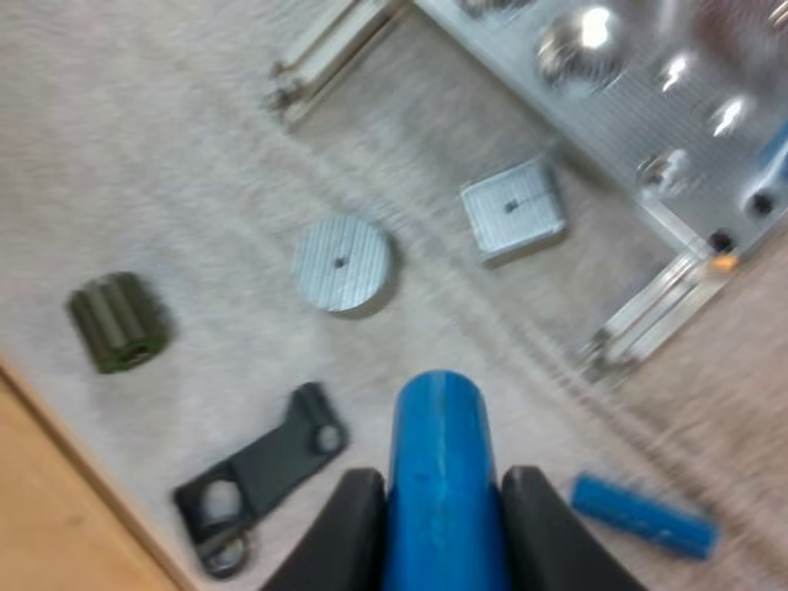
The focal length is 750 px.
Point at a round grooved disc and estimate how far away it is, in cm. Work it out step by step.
Location: (342, 257)
Opposite edges: (294, 264), (390, 264)
Size in pixels = 390 - 294 = 96 px
True size: about 4.9 cm
Depth = focal length * true size / size in pixels = 750 * 4.9 / 96 = 38.3 cm
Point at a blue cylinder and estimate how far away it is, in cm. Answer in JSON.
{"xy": [445, 534], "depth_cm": 9.1}
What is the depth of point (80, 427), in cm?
41.8
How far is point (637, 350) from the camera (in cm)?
34.2
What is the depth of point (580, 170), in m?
0.351
